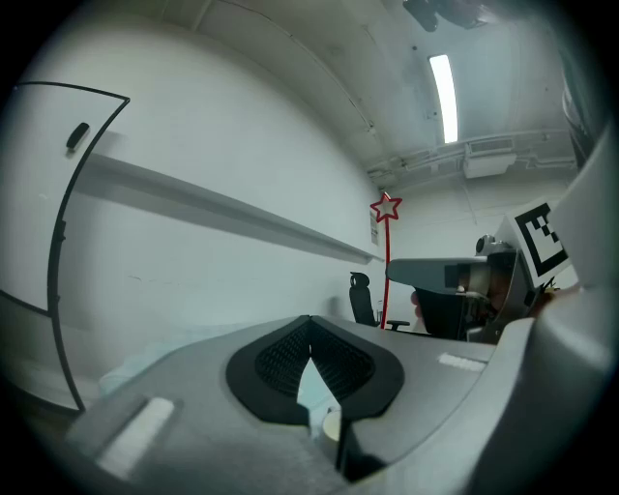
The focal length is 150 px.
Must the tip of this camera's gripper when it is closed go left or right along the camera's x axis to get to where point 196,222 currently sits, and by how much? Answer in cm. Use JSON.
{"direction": "left", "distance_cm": 66.6}

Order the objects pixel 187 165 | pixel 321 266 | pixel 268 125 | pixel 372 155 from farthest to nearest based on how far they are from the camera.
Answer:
pixel 372 155, pixel 321 266, pixel 268 125, pixel 187 165

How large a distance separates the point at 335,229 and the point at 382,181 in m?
2.27

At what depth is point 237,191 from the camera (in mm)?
771

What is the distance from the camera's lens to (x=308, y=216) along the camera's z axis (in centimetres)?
120.8

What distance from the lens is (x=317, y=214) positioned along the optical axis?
1.31 meters

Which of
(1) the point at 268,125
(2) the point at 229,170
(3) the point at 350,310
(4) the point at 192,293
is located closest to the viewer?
(4) the point at 192,293

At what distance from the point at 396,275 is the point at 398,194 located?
11.888 feet

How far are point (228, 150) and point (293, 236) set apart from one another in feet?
2.69

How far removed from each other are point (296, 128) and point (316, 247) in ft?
4.08

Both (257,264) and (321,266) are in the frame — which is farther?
(321,266)

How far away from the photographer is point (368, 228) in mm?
2250

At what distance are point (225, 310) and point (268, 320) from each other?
33.7 centimetres

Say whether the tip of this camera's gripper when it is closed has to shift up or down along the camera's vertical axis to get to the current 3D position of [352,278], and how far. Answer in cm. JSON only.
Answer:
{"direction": "down", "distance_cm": 29.6}

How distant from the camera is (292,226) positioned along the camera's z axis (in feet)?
3.92

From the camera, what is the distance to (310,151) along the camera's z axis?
1348 millimetres

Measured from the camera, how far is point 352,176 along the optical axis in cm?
204.9

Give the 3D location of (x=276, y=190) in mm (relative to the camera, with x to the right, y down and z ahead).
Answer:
(-241, -383, 984)

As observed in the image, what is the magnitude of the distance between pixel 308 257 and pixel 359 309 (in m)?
0.69

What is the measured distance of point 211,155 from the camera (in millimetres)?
653

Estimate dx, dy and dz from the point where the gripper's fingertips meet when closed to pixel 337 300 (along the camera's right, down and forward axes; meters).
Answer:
(0.316, 0.618, 1.578)

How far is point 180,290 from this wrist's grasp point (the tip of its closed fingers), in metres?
0.89

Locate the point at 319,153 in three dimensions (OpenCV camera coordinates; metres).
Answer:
(0.104, -1.017, 1.459)

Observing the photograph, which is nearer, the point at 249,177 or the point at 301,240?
the point at 249,177

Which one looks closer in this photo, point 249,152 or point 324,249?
point 249,152

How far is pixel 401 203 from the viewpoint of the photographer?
9.482ft

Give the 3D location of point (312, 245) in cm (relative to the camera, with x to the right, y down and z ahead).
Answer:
(2.6, 0.2, 146.2)
